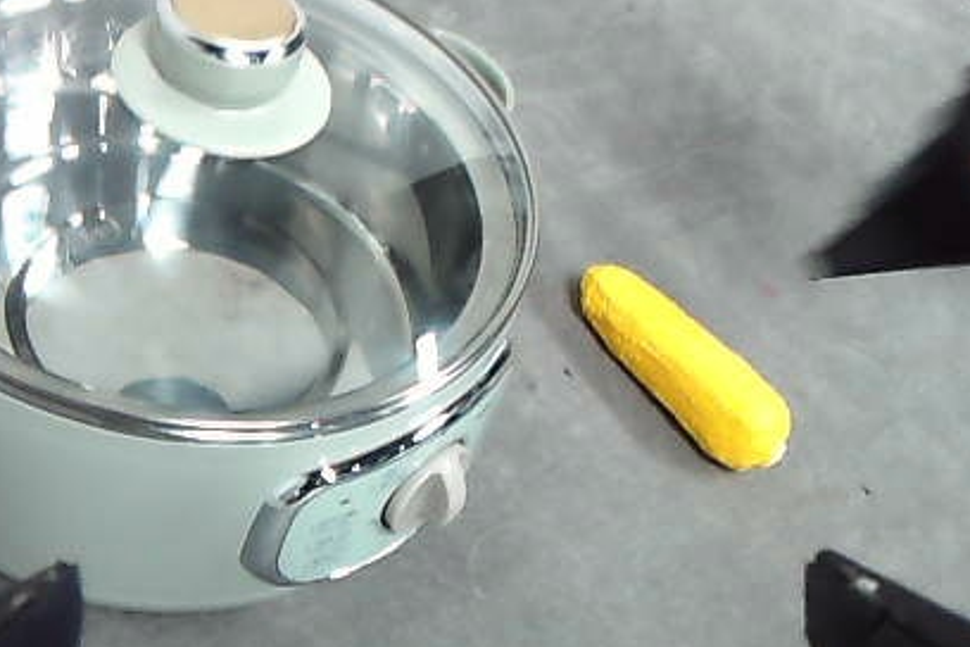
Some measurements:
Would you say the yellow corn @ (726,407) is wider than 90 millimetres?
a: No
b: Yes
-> a
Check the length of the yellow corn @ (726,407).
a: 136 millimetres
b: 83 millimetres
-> a
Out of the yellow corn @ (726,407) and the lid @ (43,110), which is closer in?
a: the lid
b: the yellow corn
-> a
